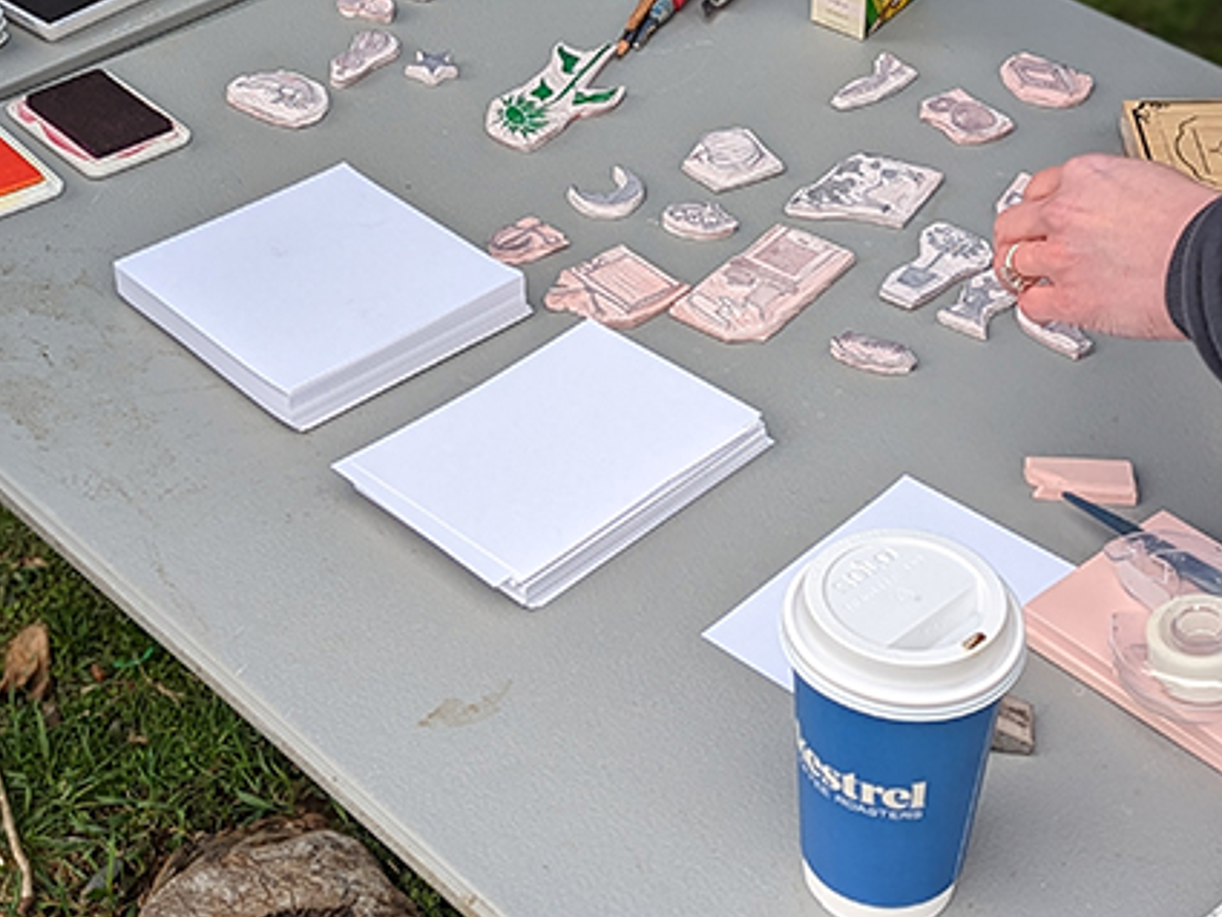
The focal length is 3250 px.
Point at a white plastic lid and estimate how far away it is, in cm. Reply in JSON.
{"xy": [904, 625], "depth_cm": 122.4}
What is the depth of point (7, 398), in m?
1.548
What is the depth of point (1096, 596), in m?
1.417
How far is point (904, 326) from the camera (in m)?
1.607
